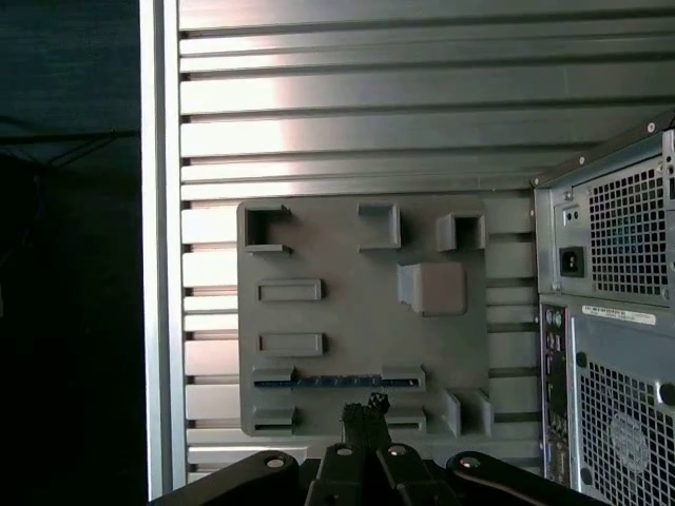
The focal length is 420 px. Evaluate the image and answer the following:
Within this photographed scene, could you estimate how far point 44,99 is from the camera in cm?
127.0

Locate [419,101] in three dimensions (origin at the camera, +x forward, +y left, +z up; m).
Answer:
(0.377, -0.075, 0.142)

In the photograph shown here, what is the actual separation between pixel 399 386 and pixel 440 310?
13.6 centimetres

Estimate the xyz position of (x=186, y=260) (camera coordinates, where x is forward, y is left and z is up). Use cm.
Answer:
(38.2, 13.7, -0.2)

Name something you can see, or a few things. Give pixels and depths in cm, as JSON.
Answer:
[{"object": "grey holder plate", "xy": [348, 317], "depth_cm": 36.7}]

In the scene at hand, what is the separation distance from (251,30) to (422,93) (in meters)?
0.170

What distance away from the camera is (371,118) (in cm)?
37.8

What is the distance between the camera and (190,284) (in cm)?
38.1

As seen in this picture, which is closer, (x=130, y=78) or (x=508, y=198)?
(x=508, y=198)

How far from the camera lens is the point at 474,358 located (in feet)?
1.193

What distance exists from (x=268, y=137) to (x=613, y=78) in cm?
31.5

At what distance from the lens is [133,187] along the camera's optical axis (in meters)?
1.228

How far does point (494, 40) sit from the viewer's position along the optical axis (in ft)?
1.234

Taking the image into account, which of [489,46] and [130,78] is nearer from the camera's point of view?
[489,46]

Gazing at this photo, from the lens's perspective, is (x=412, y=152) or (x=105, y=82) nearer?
(x=412, y=152)

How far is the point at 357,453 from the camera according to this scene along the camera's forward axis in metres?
0.114

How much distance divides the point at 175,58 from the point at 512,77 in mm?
310

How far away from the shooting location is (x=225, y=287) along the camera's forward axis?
1.249ft
